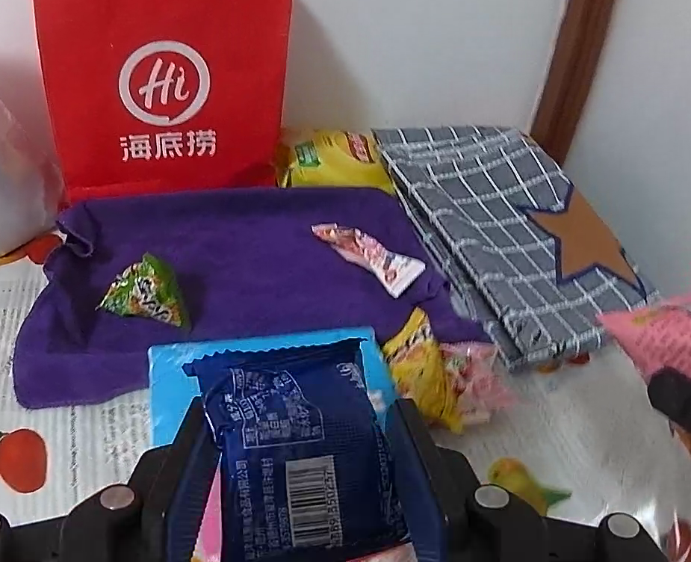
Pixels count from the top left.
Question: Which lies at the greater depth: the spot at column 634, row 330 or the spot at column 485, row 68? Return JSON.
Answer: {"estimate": "spot at column 485, row 68"}

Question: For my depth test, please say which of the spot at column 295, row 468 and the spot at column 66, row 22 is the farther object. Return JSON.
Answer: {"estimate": "spot at column 66, row 22"}

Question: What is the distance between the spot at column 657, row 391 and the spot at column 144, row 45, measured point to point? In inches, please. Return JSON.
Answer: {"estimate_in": 16.9}

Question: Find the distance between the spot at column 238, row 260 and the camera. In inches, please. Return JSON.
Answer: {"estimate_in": 17.1}

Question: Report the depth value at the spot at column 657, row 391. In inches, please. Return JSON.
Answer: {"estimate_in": 5.9}

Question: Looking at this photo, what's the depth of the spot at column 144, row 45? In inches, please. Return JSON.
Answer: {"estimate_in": 13.2}

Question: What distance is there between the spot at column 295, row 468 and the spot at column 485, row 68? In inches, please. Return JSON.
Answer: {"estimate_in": 26.2}

